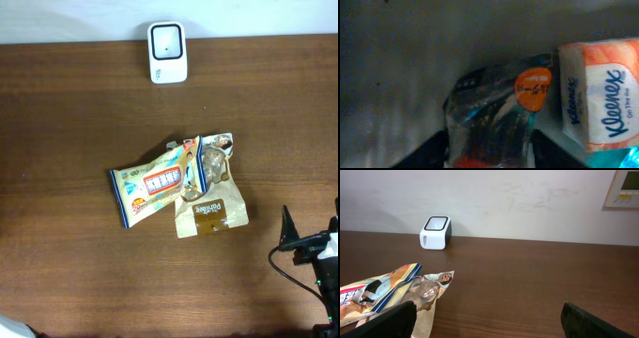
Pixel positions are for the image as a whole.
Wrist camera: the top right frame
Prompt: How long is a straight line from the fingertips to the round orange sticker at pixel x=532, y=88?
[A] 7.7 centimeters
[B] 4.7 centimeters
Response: [B] 4.7 centimeters

